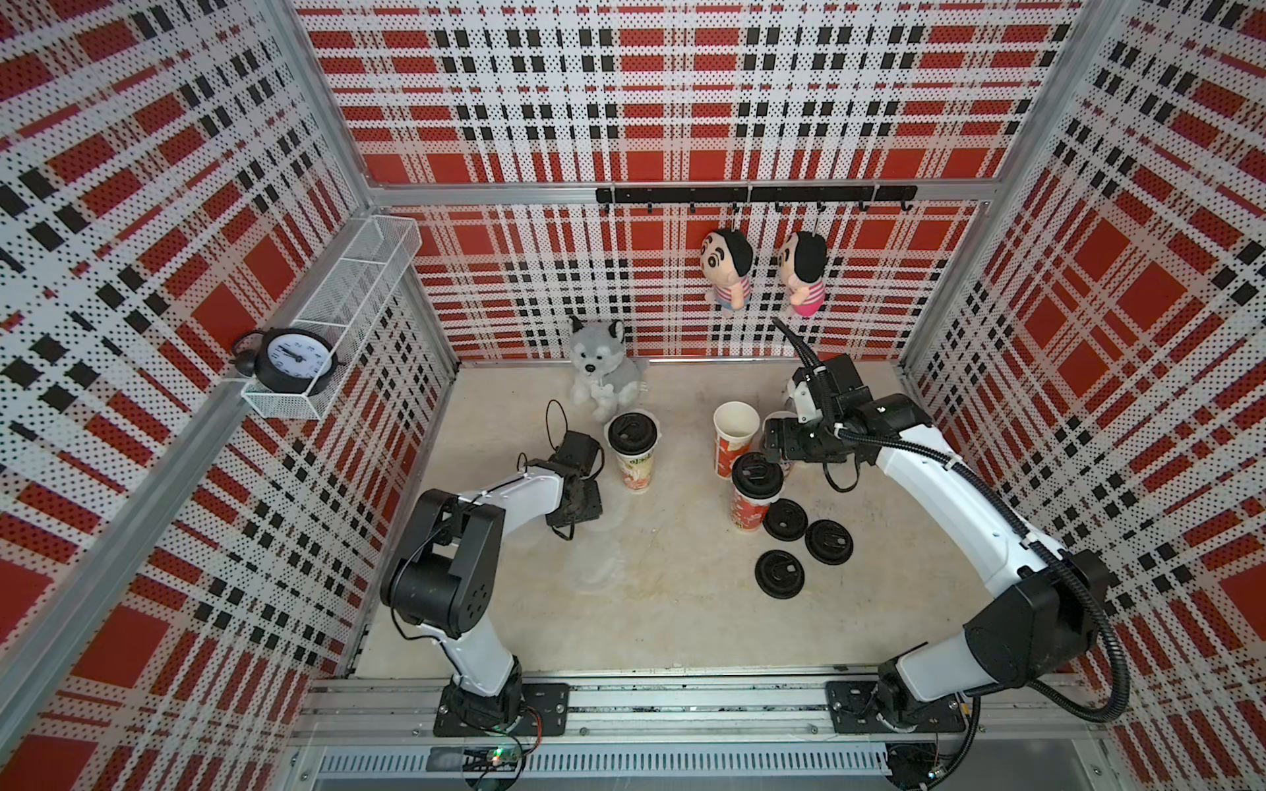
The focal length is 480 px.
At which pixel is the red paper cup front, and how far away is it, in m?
(748, 517), 0.875 m
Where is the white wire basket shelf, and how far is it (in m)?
(305, 371), 0.652 m
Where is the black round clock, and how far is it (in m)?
(292, 361), 0.653 m
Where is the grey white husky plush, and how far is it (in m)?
(606, 376), 1.040 m
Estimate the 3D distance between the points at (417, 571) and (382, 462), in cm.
59.8
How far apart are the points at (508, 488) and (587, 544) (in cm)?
38.3
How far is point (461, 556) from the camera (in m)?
0.482
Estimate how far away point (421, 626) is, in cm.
51.1
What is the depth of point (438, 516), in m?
0.500
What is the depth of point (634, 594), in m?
0.870
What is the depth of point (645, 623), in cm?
83.5
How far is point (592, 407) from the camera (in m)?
1.117
